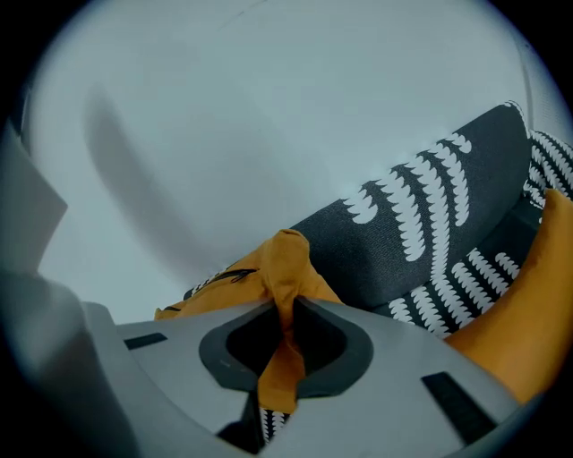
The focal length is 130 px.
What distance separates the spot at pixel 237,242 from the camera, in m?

roughly 0.316 metres

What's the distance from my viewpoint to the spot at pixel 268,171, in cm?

roughly 22.2 centimetres

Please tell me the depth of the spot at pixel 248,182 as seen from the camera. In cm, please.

roughly 23.2 centimetres

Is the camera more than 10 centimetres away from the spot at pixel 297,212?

yes

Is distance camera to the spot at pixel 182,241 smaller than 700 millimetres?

yes

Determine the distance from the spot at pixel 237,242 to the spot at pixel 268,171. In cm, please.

roughly 18.6 centimetres

